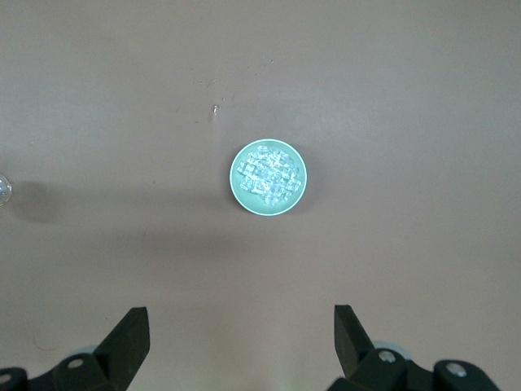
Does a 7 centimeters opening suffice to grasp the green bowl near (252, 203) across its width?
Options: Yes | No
No
